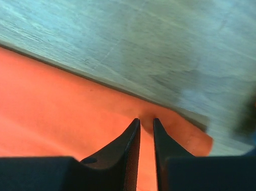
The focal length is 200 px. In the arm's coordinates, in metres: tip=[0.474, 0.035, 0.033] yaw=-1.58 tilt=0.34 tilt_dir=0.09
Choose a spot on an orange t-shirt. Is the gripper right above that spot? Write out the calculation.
Orange t-shirt: pixel (52, 101)
Where the gripper would land: (147, 118)
Offset right in the image: about -0.074 m
Offset up in the image: about 0.011 m
Image right, in the arm's axes = (cos(yaw), sin(yaw)) = (cos(-1.58), sin(-1.58)) = (-0.009, -1.000)
Image up, in the arm's axes = (-sin(yaw), cos(yaw)) = (1.000, -0.009)
Move = offset right * image right + offset up * image up = -0.074 * (-0.009, -1.000) + 0.011 * (1.000, -0.009) = (0.012, 0.074) m
Target = tip + move = (0.474, 0.035) + (0.012, 0.074) = (0.486, 0.109) m
Distance to move = sqrt(0.012^2 + 0.074^2) = 0.075 m
Lined up (within 0.02 m)? 0.075 >= 0.02, so no
